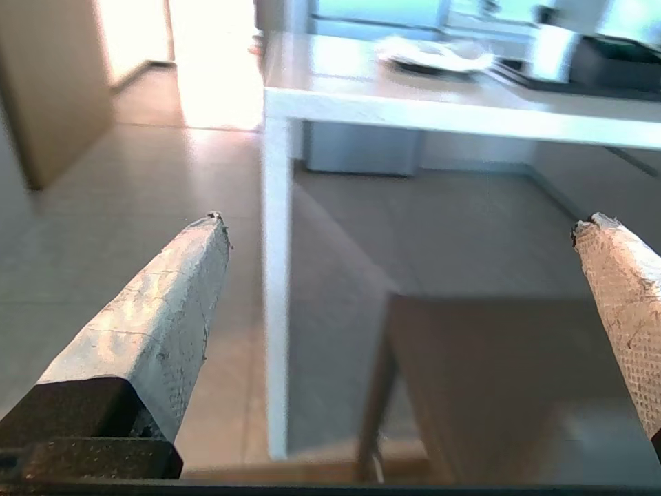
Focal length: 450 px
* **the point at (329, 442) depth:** 1.1 metres.
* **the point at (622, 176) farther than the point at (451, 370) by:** 1.3 metres.
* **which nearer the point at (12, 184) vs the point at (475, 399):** The point at (475, 399).
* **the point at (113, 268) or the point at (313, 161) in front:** The point at (113, 268).
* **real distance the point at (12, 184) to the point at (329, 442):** 1.5 metres.
